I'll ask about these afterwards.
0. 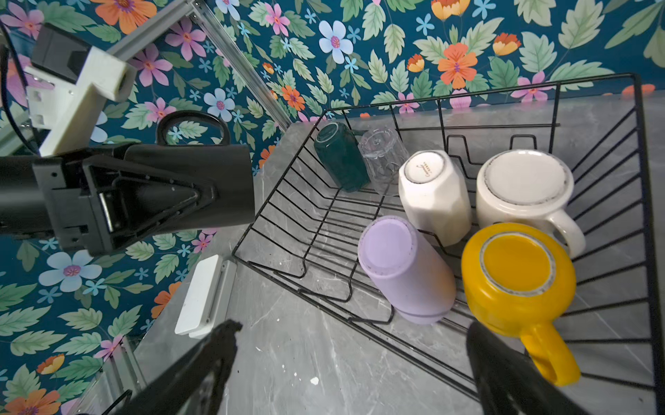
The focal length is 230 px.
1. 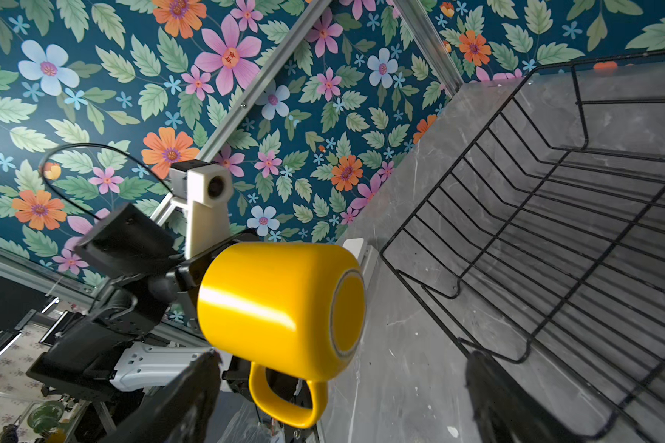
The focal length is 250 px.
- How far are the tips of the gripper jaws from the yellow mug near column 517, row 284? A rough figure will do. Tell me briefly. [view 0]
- It measures 16 cm.
